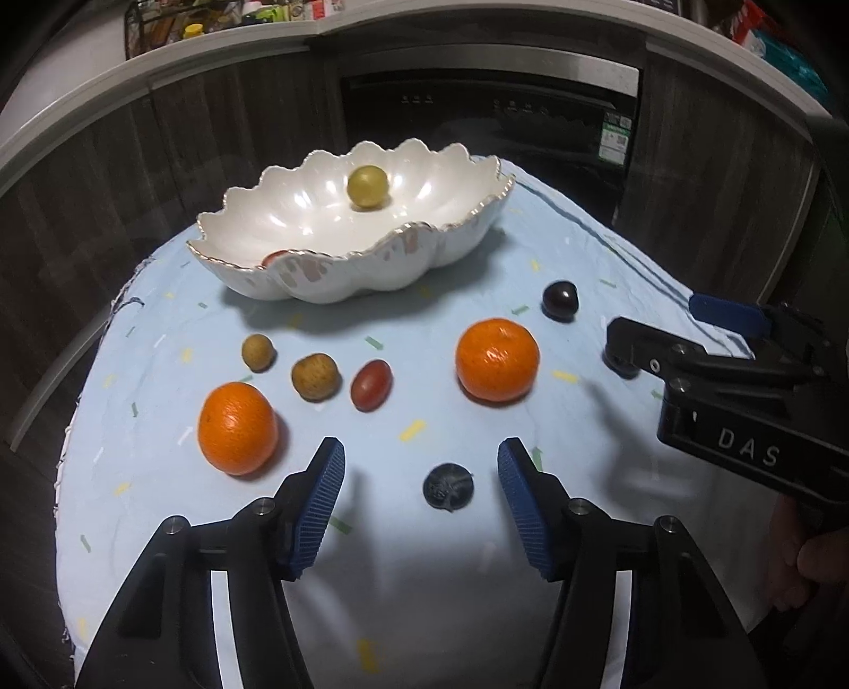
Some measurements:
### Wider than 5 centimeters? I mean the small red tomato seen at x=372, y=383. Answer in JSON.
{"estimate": false}

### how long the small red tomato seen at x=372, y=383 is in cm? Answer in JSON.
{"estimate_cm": 3.0}

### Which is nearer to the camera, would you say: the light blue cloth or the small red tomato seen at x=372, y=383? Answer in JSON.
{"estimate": "light blue cloth"}

